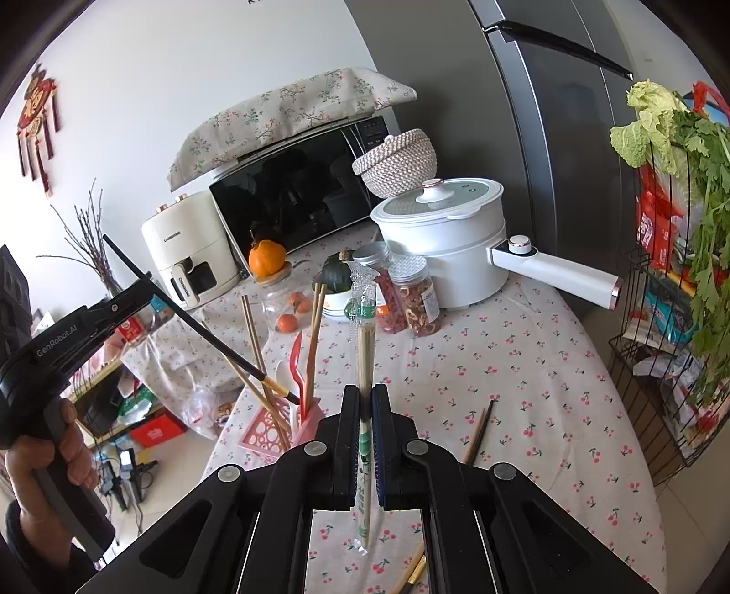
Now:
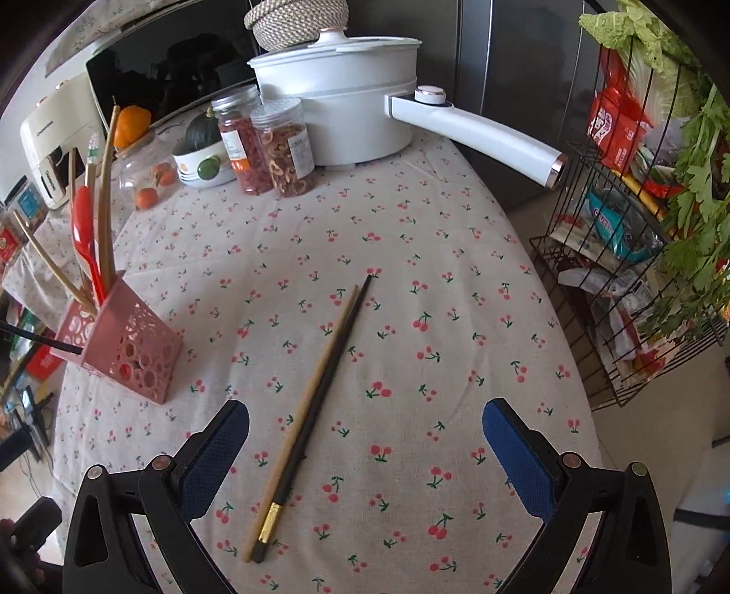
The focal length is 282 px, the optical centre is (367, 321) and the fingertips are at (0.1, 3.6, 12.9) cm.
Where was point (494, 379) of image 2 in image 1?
[577, 463]
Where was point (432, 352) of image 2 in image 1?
[536, 450]
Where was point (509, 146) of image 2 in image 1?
[580, 283]
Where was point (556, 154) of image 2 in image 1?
[614, 281]
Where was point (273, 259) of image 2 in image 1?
[419, 389]
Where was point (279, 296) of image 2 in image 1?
[427, 417]
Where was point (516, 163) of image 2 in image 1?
[586, 295]
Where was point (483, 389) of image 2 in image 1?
[570, 471]
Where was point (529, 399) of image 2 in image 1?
[602, 473]
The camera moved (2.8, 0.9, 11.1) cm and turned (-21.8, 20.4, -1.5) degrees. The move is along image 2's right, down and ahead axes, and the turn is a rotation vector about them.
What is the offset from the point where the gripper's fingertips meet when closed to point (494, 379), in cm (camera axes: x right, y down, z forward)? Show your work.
Same point in image 1: (577, 463)
Lens distortion: too large to triangulate
Depth by eye ≈ 19.4 cm
Right of the camera ≈ 9.6 cm
Down from the camera ≈ 4.3 cm
From the fingertips = (right, down, depth) - fingertips = (9.6, 4.3, 19.4) - (0.1, 3.6, 12.9) = (9.5, 0.7, 6.5) cm
Between the fingers? no
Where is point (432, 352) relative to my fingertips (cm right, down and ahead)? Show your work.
Same point in image 1: (536, 450)
Lens distortion: too large to triangulate
Depth by eye ≈ 21.0 cm
Right of the camera = (x - centre x) × depth / focal length = (432 - 367) × 21.0 / 282 = 4.8 cm
Down from the camera = (y - centre y) × depth / focal length = (352 - 321) × 21.0 / 282 = 2.3 cm
From the fingertips = (right, down, depth) - fingertips = (4.8, 2.3, 21.0) - (0.1, 3.6, 12.9) = (4.7, -1.3, 8.1) cm
Between the fingers? no
